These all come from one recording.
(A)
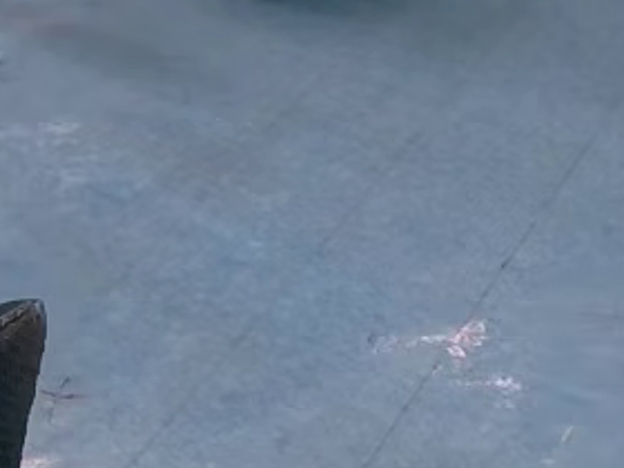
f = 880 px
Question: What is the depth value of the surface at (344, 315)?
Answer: Around 0.19 m.

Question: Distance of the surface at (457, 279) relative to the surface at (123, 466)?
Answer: Around 0.08 m, point to point.

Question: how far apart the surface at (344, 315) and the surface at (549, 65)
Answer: 0.10 m

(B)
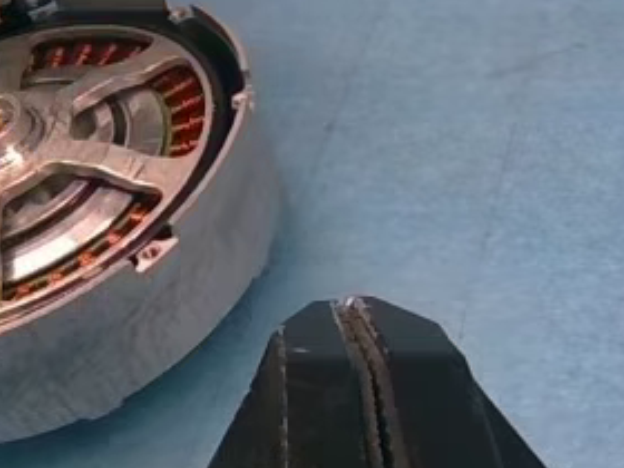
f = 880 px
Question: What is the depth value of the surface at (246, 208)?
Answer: Roughly 0.14 m.

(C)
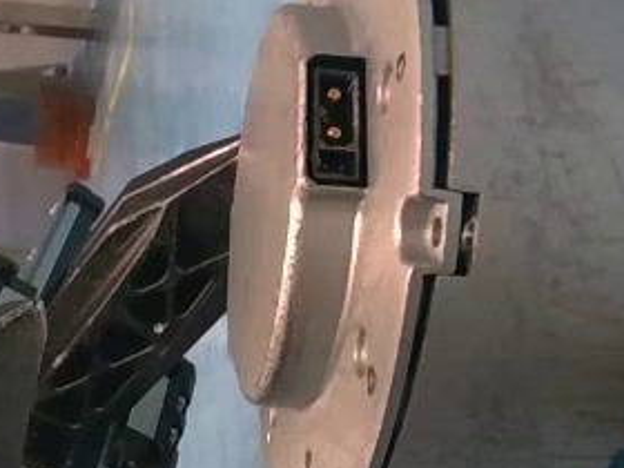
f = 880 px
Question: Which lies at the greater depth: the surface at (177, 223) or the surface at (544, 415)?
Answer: It's the surface at (177, 223).

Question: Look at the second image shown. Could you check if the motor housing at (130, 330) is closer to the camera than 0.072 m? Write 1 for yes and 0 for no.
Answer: 0

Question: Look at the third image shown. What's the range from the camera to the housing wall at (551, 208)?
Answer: 0.08 m from the camera.

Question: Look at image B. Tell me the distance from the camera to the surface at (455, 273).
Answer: Around 0.16 m.

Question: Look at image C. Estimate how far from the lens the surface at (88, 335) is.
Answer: Close to 0.16 m.

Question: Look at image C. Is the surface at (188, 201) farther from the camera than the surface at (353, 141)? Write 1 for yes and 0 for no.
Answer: 1

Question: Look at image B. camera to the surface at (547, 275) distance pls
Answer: The depth is 0.16 m.

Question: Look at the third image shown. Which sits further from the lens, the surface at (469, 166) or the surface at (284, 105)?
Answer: Farther: the surface at (284, 105)

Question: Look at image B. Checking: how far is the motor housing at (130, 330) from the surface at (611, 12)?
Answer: Best guess: 0.13 m.

